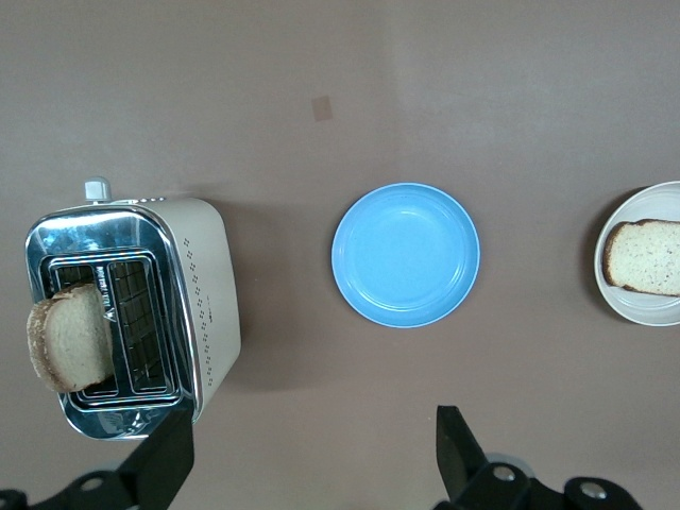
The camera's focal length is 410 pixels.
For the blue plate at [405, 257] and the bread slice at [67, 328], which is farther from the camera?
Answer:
The blue plate.
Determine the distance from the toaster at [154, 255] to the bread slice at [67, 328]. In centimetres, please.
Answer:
Approximately 10.6 centimetres.
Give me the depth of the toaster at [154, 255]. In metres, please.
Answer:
0.395 metres, roughly.
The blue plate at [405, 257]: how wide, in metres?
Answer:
Around 0.199 metres across.
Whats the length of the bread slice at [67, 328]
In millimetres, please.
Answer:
close to 95 millimetres
